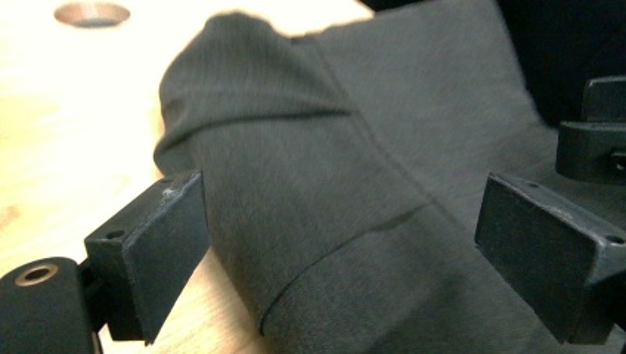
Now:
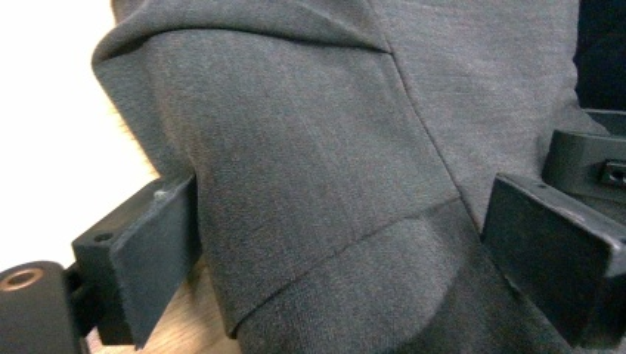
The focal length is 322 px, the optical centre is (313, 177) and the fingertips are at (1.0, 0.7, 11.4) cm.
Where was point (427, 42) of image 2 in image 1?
[385, 100]
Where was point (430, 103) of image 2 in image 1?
[393, 144]
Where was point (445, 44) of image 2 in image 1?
[400, 100]
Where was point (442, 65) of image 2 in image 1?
[399, 114]
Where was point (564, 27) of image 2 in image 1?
[502, 69]
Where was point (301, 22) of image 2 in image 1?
[288, 105]
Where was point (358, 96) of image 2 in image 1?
[334, 148]
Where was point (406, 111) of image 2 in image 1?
[373, 151]
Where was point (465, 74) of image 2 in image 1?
[421, 118]
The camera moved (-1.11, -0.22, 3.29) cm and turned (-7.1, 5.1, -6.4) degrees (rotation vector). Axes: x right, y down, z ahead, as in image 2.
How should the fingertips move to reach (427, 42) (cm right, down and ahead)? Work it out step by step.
Same point in image 1: (385, 100)
Lens distortion: small
With the camera's turn undone = (385, 100) rotated by (7.1, -5.1, 6.4) degrees = (368, 65)
Disparity in x = 368 - 427 = -59 px
Pixels from centre = 368 - 313 = 55 px
Depth = (focal length * move right - pixels from centre * move ahead) / disparity = (322 * (-1.11) - 55 * 3.29) / (-59) = (-357.42 - 180.95) / (-59) = -538.37 / (-59) = 9.1 cm
Right of the camera = (x - centre x) * depth / focal length = (427 - 313) * 9.1 / 322 = 3.2 cm
Down from the camera = (y - centre y) * depth / focal length = (42 - 177) * 9.1 / 322 = -3.8 cm
Offset = (right, down, depth) - fingertips = (3.2, -3.8, 9.1) - (1.0, 0.7, 11.4) = (2.2, -4.5, -2.3) cm
Between the fingers? no
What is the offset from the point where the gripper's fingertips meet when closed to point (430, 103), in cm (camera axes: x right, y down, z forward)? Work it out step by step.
Same point in image 1: (393, 144)
Lens distortion: small
With the camera's turn undone = (393, 144) rotated by (7.1, -5.1, 6.4) degrees = (370, 112)
Disparity in x = 370 - 430 = -60 px
Pixels from centre = 370 - 313 = 57 px
Depth = (focal length * move right - pixels from centre * move ahead) / disparity = (322 * (-1.11) - 57 * 3.29) / (-60) = (-357.42 - 187.53) / (-60) = -544.95 / (-60) = 9.1 cm
Right of the camera = (x - centre x) * depth / focal length = (430 - 313) * 9.1 / 322 = 3.3 cm
Down from the camera = (y - centre y) * depth / focal length = (103 - 177) * 9.1 / 322 = -2.1 cm
Offset = (right, down, depth) - fingertips = (3.3, -2.1, 9.1) - (1.0, 0.7, 11.4) = (2.3, -2.8, -2.3) cm
Between the fingers? no
